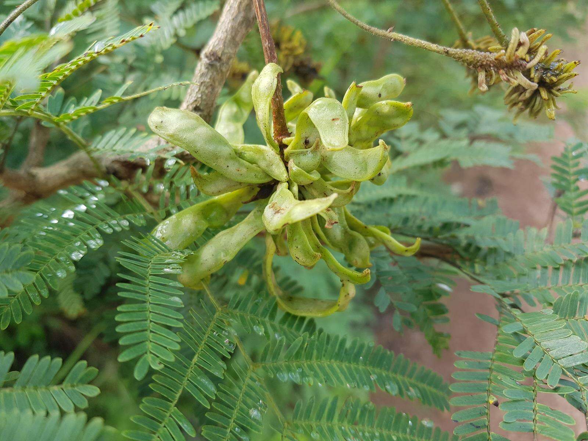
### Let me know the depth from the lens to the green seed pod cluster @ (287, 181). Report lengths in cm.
Looking through the camera, the green seed pod cluster @ (287, 181) is about 18.0cm away.

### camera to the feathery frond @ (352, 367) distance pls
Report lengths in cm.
The feathery frond @ (352, 367) is at a depth of 19.8cm.

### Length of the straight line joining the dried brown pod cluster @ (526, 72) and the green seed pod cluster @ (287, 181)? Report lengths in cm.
A string stretched from the dried brown pod cluster @ (526, 72) to the green seed pod cluster @ (287, 181) would measure 8.6cm.

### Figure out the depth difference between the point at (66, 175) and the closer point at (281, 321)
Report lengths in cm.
Taking the point at (281, 321) as the reference, the point at (66, 175) is farther away by 3.4cm.

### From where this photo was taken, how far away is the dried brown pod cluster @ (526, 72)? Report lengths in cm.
Seen from the camera, the dried brown pod cluster @ (526, 72) lies at a depth of 18.7cm.

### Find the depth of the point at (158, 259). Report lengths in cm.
The point at (158, 259) has a depth from the camera of 17.2cm.

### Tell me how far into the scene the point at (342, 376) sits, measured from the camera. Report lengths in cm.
The depth of the point at (342, 376) is 19.3cm.

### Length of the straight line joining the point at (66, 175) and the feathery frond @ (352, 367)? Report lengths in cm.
The real-world distance between the point at (66, 175) and the feathery frond @ (352, 367) is approximately 13.9cm.

